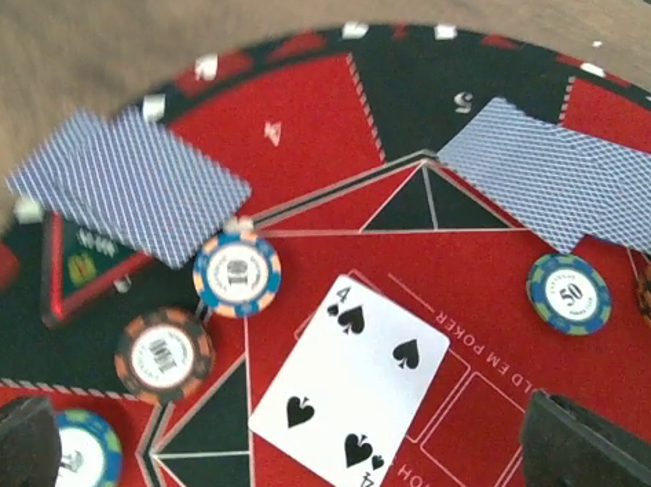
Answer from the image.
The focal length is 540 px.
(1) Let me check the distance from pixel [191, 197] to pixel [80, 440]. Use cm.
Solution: Approx. 12.2 centimeters.
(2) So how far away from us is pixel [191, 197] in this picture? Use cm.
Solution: Approx. 26.7 centimeters.
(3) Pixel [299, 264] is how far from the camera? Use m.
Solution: Approx. 0.267 meters.
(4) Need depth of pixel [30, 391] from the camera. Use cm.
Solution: Approx. 22.6 centimeters.
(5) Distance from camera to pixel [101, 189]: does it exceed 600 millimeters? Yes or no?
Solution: No.
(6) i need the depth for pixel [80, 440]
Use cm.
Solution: Approx. 21.0 centimeters.
